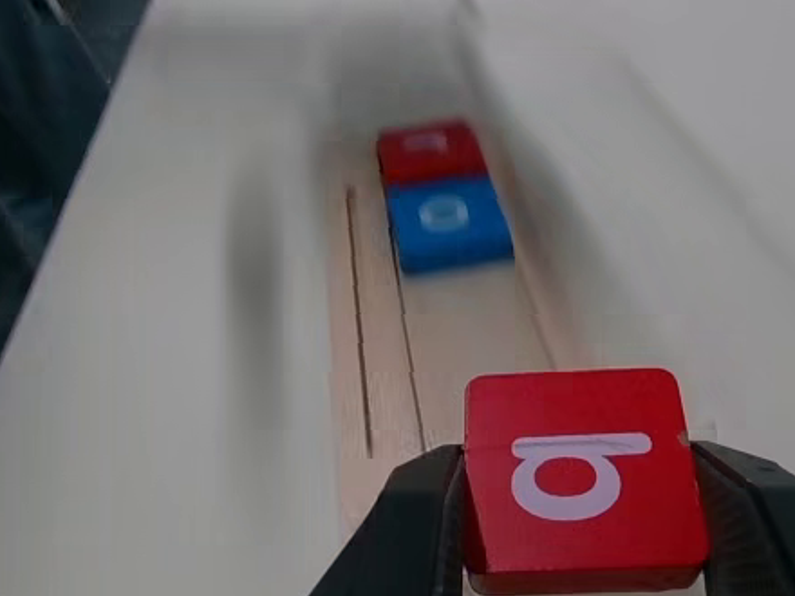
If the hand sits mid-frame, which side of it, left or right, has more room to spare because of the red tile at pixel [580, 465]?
Left
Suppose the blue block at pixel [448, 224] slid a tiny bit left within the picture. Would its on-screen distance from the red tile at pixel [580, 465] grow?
Yes
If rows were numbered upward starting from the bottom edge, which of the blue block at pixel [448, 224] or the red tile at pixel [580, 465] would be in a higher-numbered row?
The blue block
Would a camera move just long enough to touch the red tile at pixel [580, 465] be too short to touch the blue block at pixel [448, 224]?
Yes
